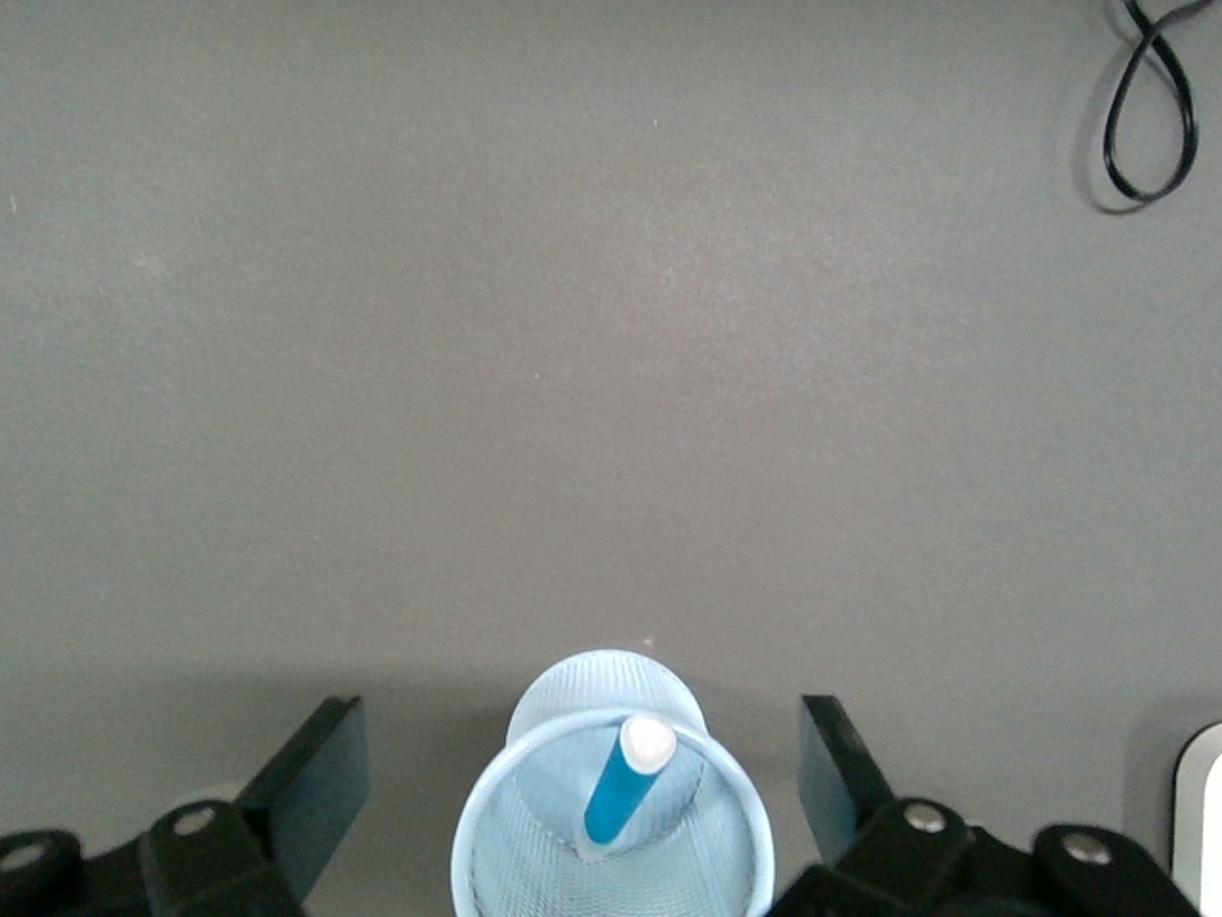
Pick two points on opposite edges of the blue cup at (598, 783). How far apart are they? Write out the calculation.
Actual span ≈ 7.3 cm
Edge pixels: (476, 783), (751, 783)
Span in the image = 751 − 476 = 275 px
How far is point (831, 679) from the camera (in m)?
0.30
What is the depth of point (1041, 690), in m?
0.31
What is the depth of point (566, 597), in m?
0.30
